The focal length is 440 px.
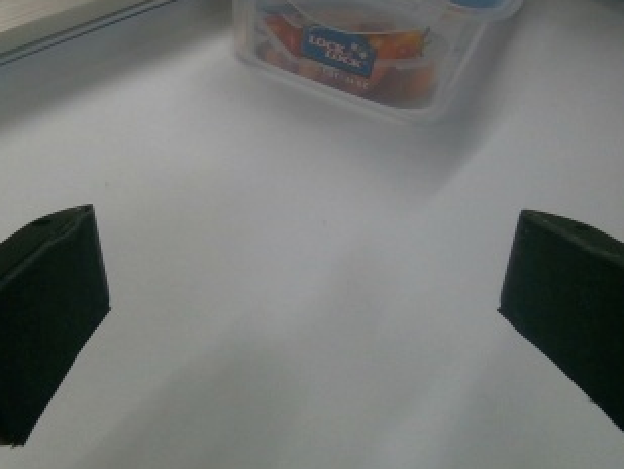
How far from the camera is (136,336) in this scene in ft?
0.449

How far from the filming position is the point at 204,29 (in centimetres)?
24.2

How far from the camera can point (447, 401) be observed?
14.2 centimetres

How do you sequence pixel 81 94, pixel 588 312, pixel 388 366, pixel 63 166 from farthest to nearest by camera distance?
pixel 81 94 → pixel 63 166 → pixel 388 366 → pixel 588 312

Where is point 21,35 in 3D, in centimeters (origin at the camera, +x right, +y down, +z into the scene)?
(-14.0, -9.6, 19.9)

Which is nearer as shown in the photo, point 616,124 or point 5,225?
point 5,225

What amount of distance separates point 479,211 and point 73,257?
16.2 centimetres

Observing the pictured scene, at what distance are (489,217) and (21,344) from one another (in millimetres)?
176

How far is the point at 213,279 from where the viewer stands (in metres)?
0.153

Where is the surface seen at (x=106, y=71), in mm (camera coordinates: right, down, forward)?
(-102, -81, 210)

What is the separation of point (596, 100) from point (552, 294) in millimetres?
217

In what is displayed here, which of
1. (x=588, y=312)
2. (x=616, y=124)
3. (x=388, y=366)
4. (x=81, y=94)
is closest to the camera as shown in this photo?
(x=588, y=312)

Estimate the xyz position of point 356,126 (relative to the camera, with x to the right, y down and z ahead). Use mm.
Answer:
(21, -52, 213)

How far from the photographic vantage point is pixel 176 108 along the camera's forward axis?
0.202m

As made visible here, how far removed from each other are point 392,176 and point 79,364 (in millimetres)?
142

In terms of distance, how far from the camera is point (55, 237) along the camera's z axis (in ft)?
0.246

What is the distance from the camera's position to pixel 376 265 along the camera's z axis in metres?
0.168

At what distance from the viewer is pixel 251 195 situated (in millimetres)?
178

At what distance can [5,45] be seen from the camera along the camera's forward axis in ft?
0.641

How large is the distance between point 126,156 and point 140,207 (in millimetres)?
29

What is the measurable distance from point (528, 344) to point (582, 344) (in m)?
0.083

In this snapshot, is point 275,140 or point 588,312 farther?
point 275,140

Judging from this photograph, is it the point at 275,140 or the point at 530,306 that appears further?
the point at 275,140
